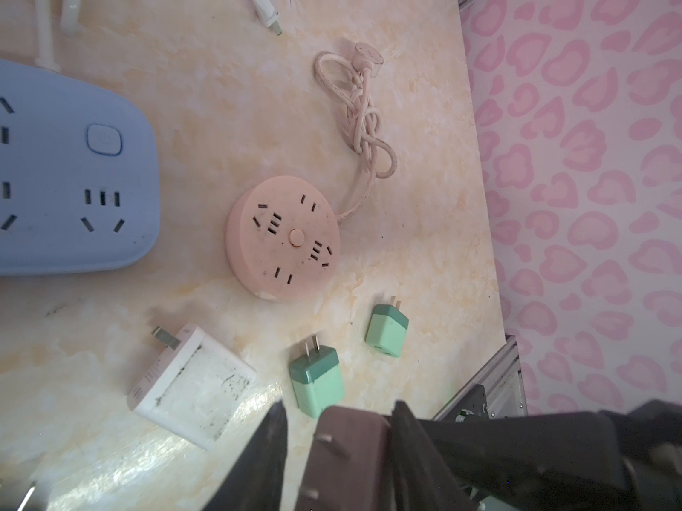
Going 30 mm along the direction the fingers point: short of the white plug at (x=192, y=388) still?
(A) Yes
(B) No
A

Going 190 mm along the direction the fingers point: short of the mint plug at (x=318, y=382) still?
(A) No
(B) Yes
A

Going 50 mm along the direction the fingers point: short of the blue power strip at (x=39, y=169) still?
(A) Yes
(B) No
A

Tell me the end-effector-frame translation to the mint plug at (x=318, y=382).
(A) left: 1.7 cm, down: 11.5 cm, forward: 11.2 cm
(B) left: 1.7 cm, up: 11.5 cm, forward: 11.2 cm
A

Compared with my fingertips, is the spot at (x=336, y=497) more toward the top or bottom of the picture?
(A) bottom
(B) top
A

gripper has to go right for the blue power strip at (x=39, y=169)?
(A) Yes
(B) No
B

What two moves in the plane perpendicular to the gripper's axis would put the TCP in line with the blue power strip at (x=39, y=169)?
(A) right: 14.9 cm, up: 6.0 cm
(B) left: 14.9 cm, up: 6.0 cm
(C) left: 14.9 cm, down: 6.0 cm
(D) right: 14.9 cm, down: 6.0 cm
B

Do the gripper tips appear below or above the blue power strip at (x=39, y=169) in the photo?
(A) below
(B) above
A

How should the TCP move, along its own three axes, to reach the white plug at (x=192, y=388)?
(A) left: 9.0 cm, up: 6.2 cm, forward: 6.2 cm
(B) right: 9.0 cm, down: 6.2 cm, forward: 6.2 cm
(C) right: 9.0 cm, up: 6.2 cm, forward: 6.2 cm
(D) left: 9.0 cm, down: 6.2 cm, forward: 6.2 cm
D

